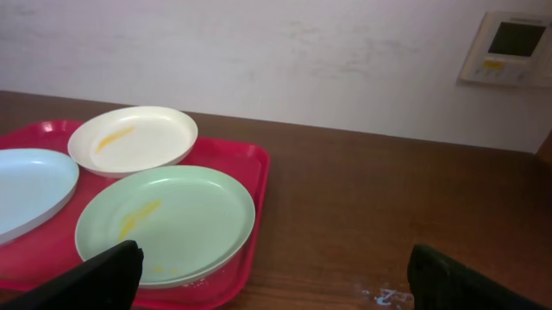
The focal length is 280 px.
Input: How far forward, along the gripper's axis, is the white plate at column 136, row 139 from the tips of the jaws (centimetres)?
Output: I'd say 36.5 cm.
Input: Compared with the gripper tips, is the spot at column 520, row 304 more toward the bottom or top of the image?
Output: The spot at column 520, row 304 is closer to the bottom edge than the gripper tips.
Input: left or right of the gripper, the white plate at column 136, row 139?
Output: Left, judging by the image.
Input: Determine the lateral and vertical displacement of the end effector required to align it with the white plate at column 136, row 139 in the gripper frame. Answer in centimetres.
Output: Shift 23.3 cm left and 10.1 cm down.
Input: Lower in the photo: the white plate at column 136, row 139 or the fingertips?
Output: The fingertips are lower in the photo.
